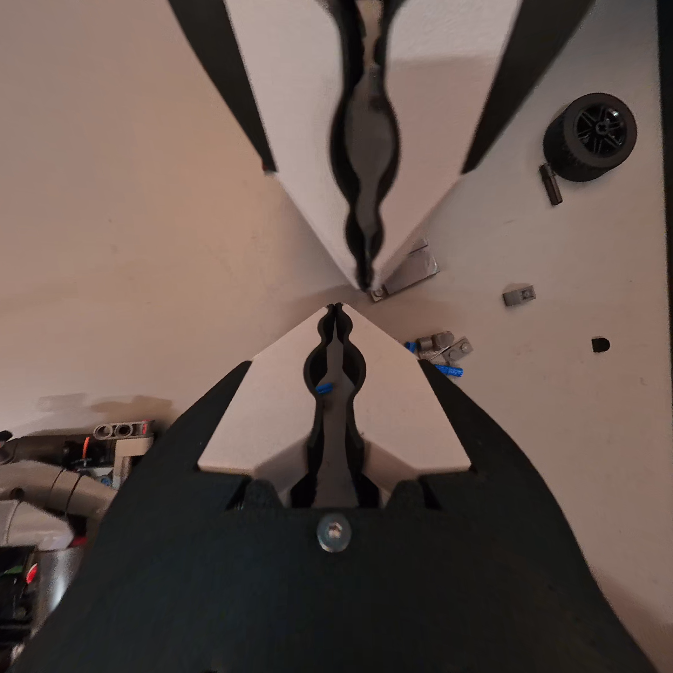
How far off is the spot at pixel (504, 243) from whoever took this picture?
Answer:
Roughly 16.4 cm.
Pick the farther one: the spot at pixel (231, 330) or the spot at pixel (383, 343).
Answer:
The spot at pixel (231, 330).
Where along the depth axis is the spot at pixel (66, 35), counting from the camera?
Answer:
Roughly 15.6 cm.
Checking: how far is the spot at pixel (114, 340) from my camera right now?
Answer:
Roughly 15.3 cm.
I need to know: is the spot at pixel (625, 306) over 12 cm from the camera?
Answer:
Yes.
